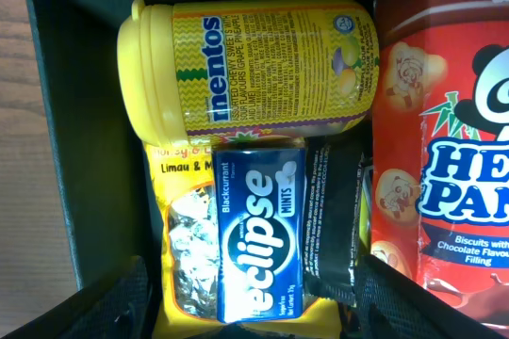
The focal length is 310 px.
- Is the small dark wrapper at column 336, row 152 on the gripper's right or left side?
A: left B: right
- B
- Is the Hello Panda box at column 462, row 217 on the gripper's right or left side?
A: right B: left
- A
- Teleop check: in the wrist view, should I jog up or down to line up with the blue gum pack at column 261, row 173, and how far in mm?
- 18 mm up
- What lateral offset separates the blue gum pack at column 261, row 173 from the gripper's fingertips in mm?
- 6 mm to the right
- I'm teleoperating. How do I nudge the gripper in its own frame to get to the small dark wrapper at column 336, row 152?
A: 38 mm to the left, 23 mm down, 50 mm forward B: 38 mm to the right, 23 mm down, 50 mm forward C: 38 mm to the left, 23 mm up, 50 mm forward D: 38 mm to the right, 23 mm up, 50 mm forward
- D
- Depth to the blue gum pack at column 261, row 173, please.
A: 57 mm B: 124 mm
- B
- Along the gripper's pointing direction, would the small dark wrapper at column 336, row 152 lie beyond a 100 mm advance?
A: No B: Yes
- A
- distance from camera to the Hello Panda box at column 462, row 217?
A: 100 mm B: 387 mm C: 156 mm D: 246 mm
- A
